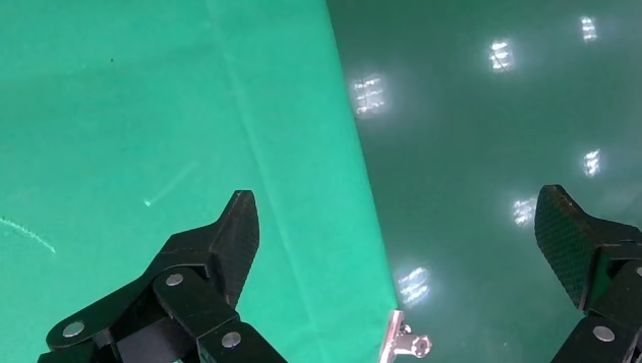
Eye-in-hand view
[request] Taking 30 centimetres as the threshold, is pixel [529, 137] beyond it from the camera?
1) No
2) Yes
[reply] 2
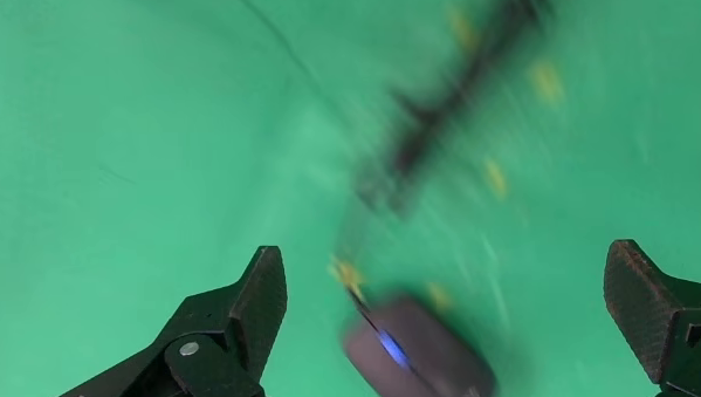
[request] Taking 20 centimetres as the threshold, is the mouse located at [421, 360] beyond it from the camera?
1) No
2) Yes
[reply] 2
